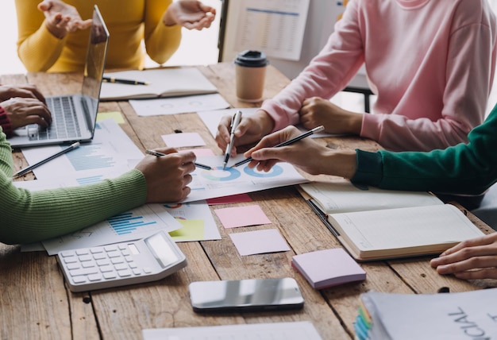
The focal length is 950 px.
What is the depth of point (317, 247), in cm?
130.2
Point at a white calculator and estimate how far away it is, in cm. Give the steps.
Position in the image: (121, 263)
Opposite edges: (63, 271), (184, 255)
Size in the image = √((184 - 63)² + (271 - 255)²) = 122 px
Real size ≈ 15.5 cm
Depth = focal length · real size / size in the image = 950 · 15.5 / 122 = 120.7 cm
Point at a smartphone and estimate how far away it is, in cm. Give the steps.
Position in the image: (245, 295)
Opposite edges: (190, 296), (301, 294)
Size in the image = √((301 - 190)² + (296 - 294)²) = 111 px
Real size ≈ 13.7 cm
Depth = focal length · real size / size in the image = 950 · 13.7 / 111 = 117.3 cm
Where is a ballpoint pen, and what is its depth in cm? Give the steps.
Position in the image: (286, 143)
Opposite edges: (231, 167), (324, 127)
Size in the image = √((324 - 231)² + (167 - 127)²) = 101 px
Real size ≈ 16.1 cm
Depth = focal length · real size / size in the image = 950 · 16.1 / 101 = 151.4 cm
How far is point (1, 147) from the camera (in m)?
1.43
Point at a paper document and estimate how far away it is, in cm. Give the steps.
Position in the image: (116, 230)
Opposite edges: (44, 246), (173, 218)
Size in the image = √((173 - 44)² + (246 - 218)²) = 132 px
Real size ≈ 18.2 cm
Depth = focal length · real size / size in the image = 950 · 18.2 / 132 = 131.0 cm
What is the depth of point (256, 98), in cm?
186.3
